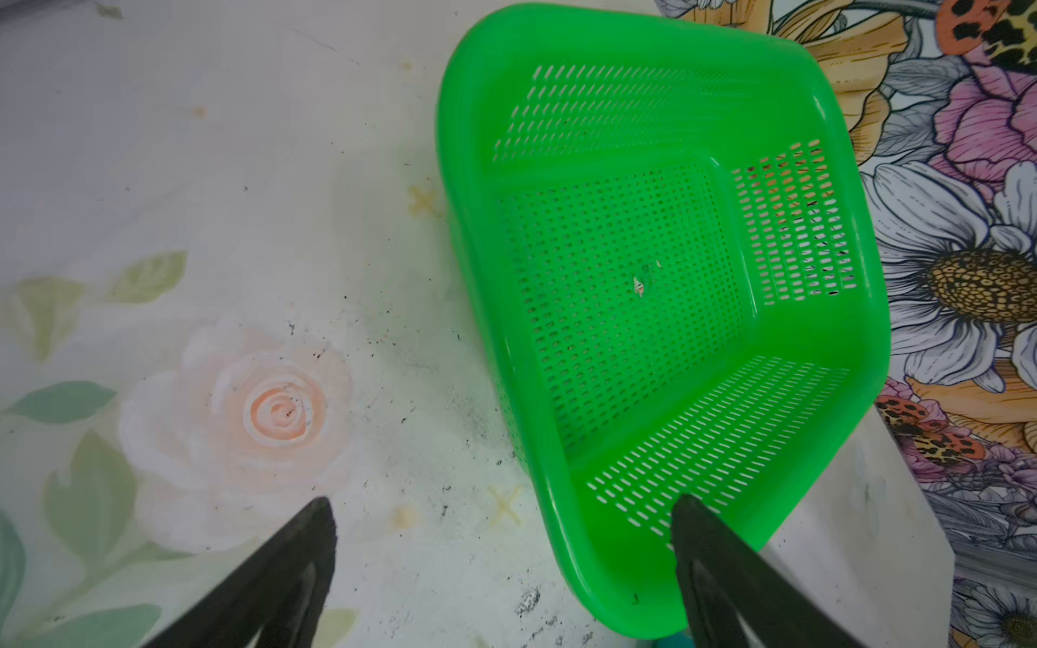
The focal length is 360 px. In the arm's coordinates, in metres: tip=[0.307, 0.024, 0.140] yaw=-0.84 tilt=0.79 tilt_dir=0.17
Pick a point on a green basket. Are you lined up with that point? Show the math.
Green basket: at (660, 225)
Going straight down, the gripper lands at: (395, 448)
Gap right in the picture ≈ 0.222 m
Gap up in the picture ≈ 0.161 m
Picture right, in the arm's axes = (cos(yaw), sin(yaw)) = (cos(-0.84), sin(-0.84)) = (0.667, -0.745)
Picture up, in the arm's axes = (-sin(yaw), cos(yaw)) = (0.745, 0.667)
Move = gap right × picture right + gap up × picture up = 0.222 × (0.667, -0.745) + 0.161 × (0.745, 0.667) = (0.268, -0.058) m
New position = tip + move = (0.307, 0.024) + (0.268, -0.058) = (0.575, -0.034) m
Length of the move = √(0.268² + (-0.058)²) = 0.274 m
Lined up (within 0.02 m)? 0.274 ≥ 0.02, so no
